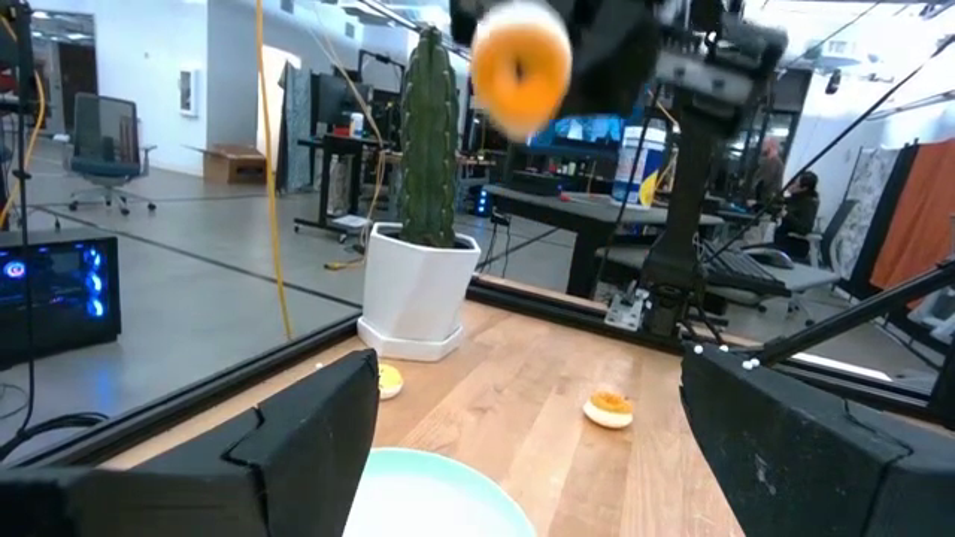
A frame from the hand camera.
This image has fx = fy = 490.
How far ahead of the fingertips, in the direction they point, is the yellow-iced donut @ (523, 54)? 121 mm
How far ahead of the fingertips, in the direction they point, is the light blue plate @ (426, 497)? 173 mm
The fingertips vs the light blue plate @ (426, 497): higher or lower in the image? higher
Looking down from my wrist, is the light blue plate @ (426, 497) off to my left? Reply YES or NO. YES
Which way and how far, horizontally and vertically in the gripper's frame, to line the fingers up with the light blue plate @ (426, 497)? 51 mm left, then 213 mm down
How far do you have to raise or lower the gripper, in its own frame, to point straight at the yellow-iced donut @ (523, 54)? 72 mm up
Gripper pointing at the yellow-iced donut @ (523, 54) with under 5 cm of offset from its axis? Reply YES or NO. NO
